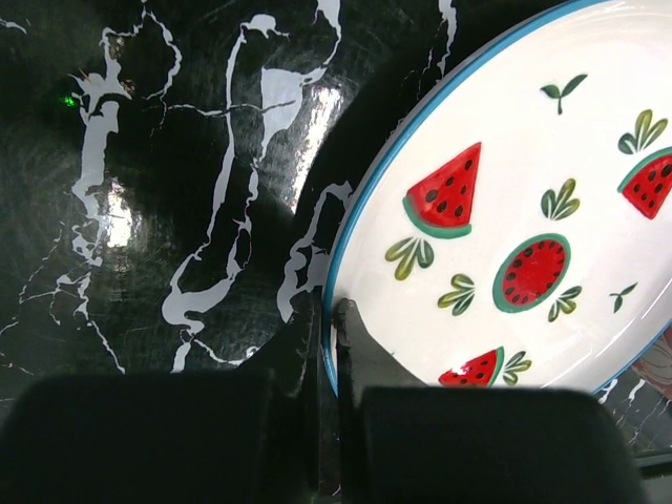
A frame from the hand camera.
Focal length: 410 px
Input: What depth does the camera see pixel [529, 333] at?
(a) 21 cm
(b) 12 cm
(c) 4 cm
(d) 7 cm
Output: a
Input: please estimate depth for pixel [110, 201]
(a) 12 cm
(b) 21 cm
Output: a
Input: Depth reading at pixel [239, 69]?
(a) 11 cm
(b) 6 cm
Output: a
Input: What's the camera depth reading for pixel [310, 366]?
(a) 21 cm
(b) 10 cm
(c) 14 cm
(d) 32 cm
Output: b
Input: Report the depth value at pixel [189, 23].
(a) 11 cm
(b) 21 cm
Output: a
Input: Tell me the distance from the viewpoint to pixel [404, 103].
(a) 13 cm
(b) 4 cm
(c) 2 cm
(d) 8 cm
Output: a
